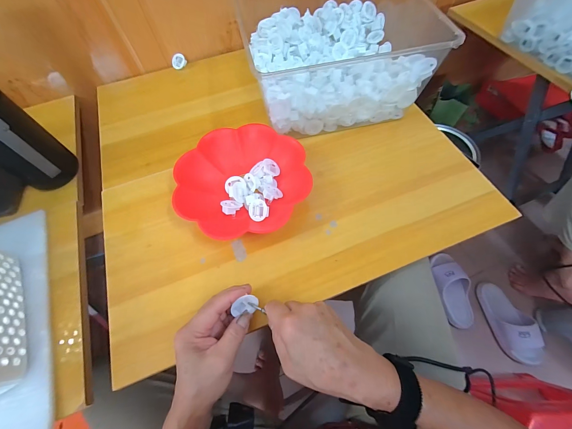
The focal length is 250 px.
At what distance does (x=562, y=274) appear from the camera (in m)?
0.662

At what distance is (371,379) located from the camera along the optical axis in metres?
0.219

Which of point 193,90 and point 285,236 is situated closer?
point 285,236

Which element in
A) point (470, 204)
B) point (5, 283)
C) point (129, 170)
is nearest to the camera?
point (5, 283)

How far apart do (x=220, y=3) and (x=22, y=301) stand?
2.051ft

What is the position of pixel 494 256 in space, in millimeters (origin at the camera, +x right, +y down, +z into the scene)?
(695, 141, 835)

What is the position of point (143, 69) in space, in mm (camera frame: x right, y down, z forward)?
(-322, -328, 564)

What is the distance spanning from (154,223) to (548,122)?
1387mm

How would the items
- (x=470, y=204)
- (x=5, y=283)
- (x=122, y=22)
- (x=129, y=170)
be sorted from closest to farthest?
(x=5, y=283) < (x=470, y=204) < (x=129, y=170) < (x=122, y=22)

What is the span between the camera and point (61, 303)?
0.343 m

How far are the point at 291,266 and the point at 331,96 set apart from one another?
11.06 inches

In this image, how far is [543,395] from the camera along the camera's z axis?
0.664 m

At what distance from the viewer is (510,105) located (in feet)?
3.462

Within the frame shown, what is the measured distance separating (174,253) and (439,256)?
809 millimetres

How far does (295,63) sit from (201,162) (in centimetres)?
27.4

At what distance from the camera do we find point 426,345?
325 mm

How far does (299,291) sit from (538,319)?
0.855m

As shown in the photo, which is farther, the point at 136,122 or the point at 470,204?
the point at 136,122

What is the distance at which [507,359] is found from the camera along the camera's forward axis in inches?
27.72

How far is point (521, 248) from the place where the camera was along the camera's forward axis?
0.857 metres

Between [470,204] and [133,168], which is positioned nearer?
[470,204]

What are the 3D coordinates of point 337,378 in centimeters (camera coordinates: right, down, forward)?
(4.5, 14.2, 21.8)

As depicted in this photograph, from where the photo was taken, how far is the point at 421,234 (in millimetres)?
367
